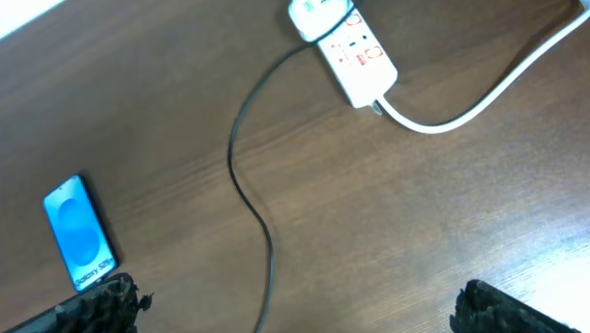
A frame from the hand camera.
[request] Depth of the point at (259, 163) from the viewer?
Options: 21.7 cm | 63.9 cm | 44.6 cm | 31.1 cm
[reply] 44.6 cm
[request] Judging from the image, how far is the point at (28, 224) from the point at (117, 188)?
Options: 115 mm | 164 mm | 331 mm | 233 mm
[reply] 164 mm
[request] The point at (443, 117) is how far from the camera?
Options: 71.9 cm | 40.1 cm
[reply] 40.1 cm
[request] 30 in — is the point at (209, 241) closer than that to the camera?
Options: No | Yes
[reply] Yes
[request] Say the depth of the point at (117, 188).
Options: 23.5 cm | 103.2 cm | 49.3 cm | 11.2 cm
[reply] 49.3 cm
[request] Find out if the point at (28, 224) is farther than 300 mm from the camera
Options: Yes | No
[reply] Yes
